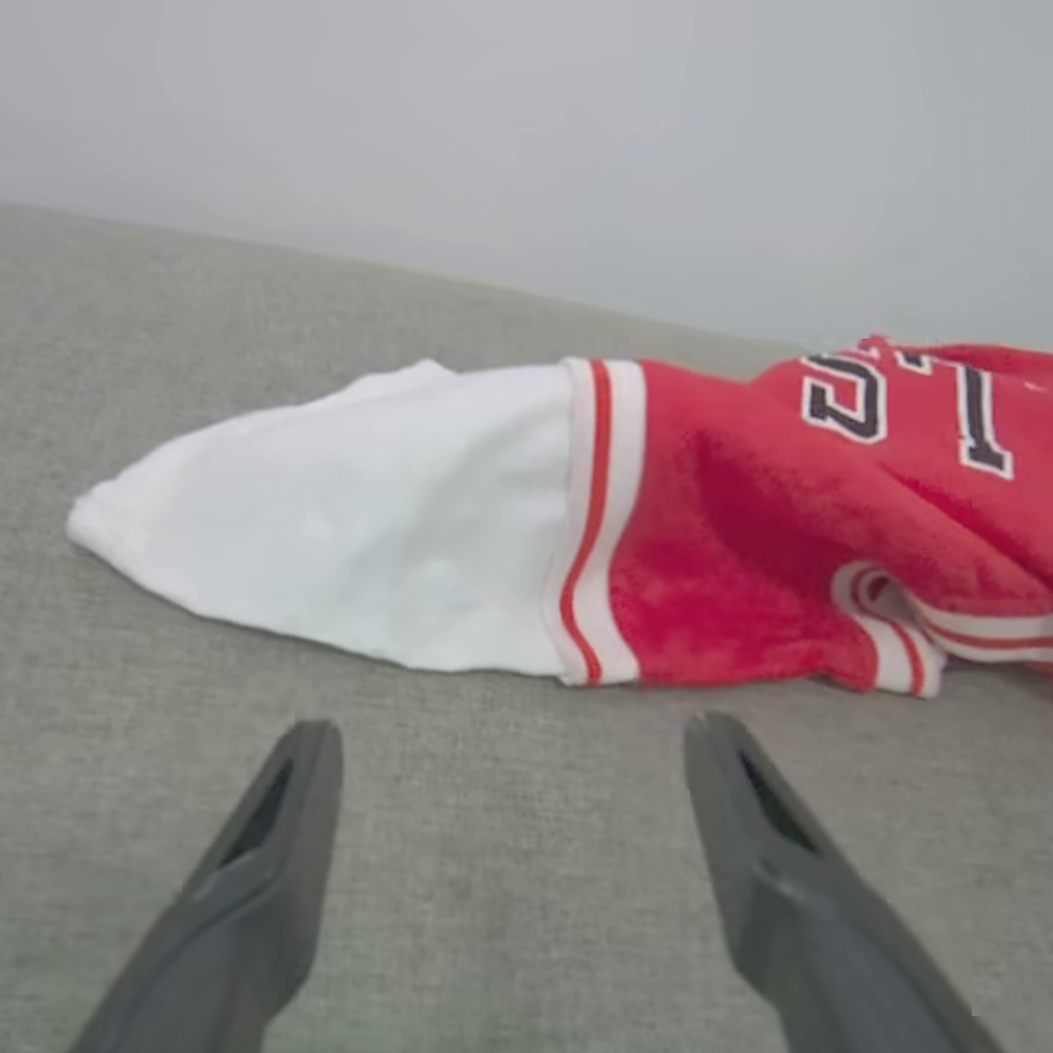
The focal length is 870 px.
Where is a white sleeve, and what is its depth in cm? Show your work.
Location: (344, 512)
Opposite edges: (73, 505), (577, 521)
Size in the image = sqrt((577 - 73)^2 + (521 - 505)^2) = 504 px
True size ≈ 12.1 cm
Depth = focal length * true size / size in the image = 870 * 12.1 / 504 = 20.9 cm
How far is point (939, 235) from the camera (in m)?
0.527
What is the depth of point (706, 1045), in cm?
16.3
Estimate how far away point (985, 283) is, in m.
0.552
